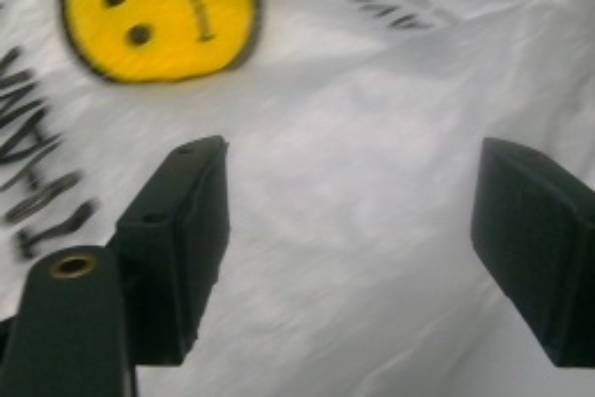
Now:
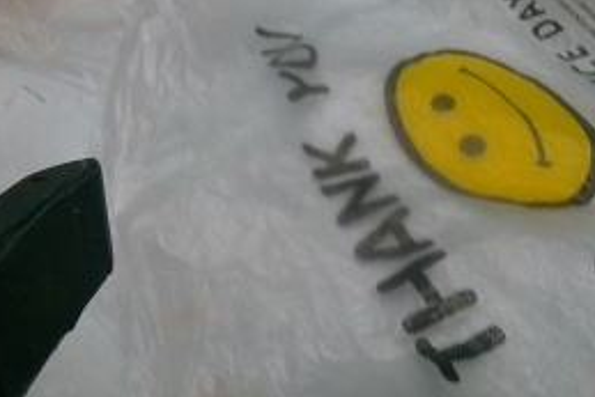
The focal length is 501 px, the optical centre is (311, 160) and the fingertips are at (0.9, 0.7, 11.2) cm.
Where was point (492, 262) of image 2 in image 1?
[118, 140]
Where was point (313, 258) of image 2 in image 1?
out of view
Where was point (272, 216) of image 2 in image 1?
out of view
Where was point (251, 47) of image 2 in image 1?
out of view
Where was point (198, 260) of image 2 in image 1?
out of view
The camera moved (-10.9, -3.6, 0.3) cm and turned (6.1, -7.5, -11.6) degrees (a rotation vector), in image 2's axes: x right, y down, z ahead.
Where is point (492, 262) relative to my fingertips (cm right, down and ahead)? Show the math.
In image 1: (118, 140)
Lens distortion: small
Without the rotation = (118, 140) rotated by (-6.1, 7.5, 11.6) degrees = (192, 162)
Shift in x = 192 - 492 = -300 px
Pixels from centre = 192 - 311 = -119 px
Depth = (focal length * move right - pixels from centre * move ahead) / shift = (501 * (-10.9) - (-119) * 0.3) / (-300) = (-5460.9 - (-35.7)) / (-300) = -5425.2 / (-300) = 18.1 cm
Right of the camera = (x - centre x) * depth / focal length = (492 - 311) * 18.1 / 501 = 6.5 cm
Down from the camera = (y - centre y) * depth / focal length = (262 - 160) * 18.1 / 501 = 3.7 cm
From the fingertips = (right, down, depth) - fingertips = (6.5, 3.7, 18.1) - (0.9, 0.7, 11.2) = (5.6, 3.0, 6.9) cm
Between the fingers? no
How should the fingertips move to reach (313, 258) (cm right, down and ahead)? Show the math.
In image 1: out of view, so can't triangulate
Depth by eye: about 18.4 cm
Right of the camera = (x - centre x) * depth / focal length = (313 - 311) * 18.4 / 501 = 0.1 cm
Down from the camera = (y - centre y) * depth / focal length = (258 - 160) * 18.4 / 501 = 3.6 cm
From the fingertips = (right, down, depth) - fingertips = (0.1, 3.6, 18.4) - (0.9, 0.7, 11.2) = (-0.8, 2.9, 7.2) cm
Between the fingers? no
